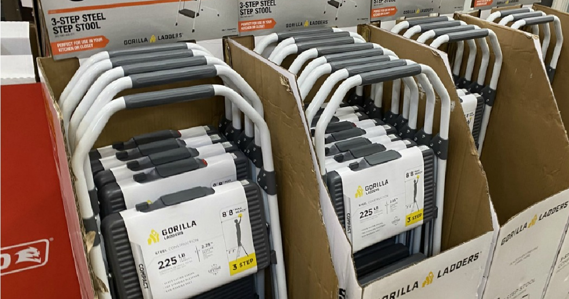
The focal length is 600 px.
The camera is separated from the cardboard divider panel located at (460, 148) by 198.3 cm.
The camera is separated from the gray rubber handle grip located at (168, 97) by 156.5 cm.
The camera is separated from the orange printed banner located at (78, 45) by 180.1 cm.
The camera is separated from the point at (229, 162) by 177.5 cm.
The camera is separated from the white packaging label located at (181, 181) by 169.9 cm.
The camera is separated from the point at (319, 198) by 167.1 cm.
